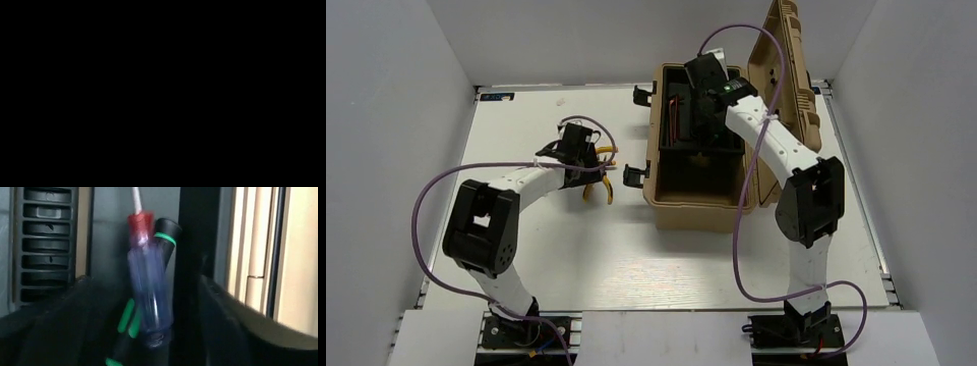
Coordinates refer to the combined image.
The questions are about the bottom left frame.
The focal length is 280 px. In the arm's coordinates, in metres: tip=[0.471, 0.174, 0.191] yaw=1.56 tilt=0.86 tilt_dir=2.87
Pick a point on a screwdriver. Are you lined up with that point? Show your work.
Screwdriver: pixel (150, 284)
Spot straight below the gripper: (142, 282)
Offset right in the picture ~ 0.004 m
Offset up in the picture ~ -0.001 m
Picture right, in the arm's axes = (cos(yaw), sin(yaw)) = (cos(1.56), sin(1.56)) = (0.011, 1.000)
Picture up, in the arm's axes = (-sin(yaw), cos(yaw)) = (-1.000, 0.011)
Move = offset right * picture right + offset up * picture up = 0.004 * (0.011, 1.000) + (-0.001) * (-1.000, 0.011) = (0.001, 0.004) m
Goal = tip + move = (0.471, 0.174) + (0.001, 0.004) = (0.472, 0.178) m
Length of the move = sqrt(0.001**2 + 0.004**2) = 0.004 m
Lined up (within 0.02 m)? 0.004 < 0.02, so yes
